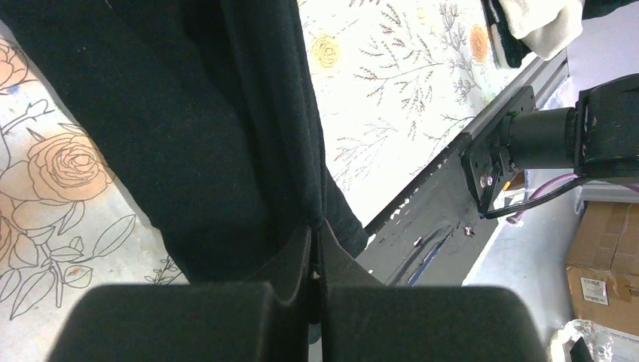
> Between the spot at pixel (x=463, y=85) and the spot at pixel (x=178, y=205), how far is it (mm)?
288
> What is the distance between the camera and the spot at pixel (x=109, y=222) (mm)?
129
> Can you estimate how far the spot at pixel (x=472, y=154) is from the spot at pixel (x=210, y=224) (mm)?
256
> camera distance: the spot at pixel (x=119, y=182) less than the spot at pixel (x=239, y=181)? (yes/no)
yes
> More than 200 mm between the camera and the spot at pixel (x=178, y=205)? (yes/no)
no
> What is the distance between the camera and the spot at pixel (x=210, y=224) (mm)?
155
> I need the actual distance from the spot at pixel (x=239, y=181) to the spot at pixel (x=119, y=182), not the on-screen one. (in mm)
52
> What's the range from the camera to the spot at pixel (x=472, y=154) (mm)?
310
